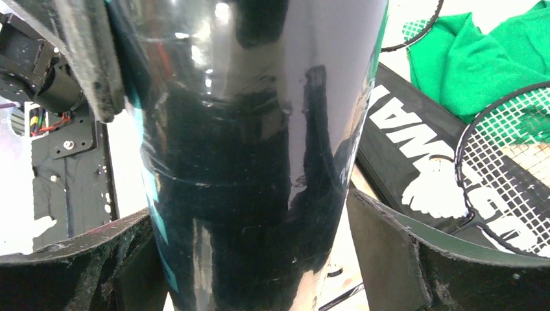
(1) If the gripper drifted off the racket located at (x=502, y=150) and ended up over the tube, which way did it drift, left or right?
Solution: left
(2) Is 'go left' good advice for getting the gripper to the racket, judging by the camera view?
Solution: no
